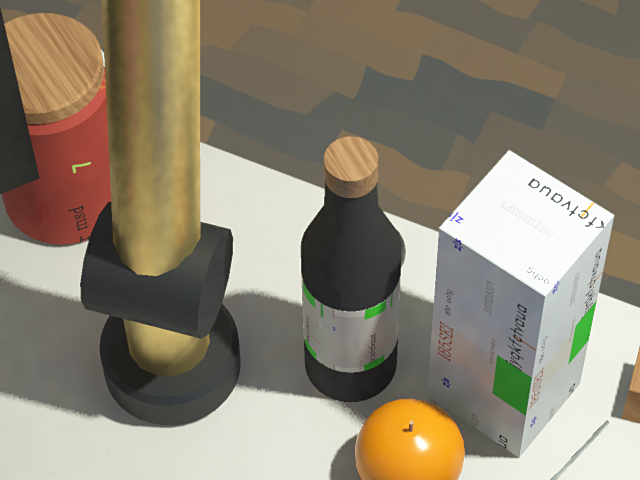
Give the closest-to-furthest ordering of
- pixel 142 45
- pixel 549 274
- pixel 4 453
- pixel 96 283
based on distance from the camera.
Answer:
pixel 142 45, pixel 549 274, pixel 96 283, pixel 4 453

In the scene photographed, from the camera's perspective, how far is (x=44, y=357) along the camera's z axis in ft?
4.325

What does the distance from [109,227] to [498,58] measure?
1.353m

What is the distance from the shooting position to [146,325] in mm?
1218

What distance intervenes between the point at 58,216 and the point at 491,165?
1131 mm

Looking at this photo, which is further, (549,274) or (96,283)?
(96,283)

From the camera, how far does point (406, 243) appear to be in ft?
4.468

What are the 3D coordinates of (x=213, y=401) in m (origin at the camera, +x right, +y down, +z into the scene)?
(-0.067, 0.102, 1.281)

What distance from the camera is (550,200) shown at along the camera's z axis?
1.139m

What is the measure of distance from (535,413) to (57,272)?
0.338 metres

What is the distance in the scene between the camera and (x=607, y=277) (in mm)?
2309

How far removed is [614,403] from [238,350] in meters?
0.243

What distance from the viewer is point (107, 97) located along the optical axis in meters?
1.095

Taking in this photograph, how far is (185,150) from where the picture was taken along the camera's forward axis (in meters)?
1.112

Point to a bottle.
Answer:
(350, 280)

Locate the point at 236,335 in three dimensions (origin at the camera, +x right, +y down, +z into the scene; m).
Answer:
(-0.053, 0.061, 1.288)

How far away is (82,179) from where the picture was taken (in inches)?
51.26

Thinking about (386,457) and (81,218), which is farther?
(81,218)
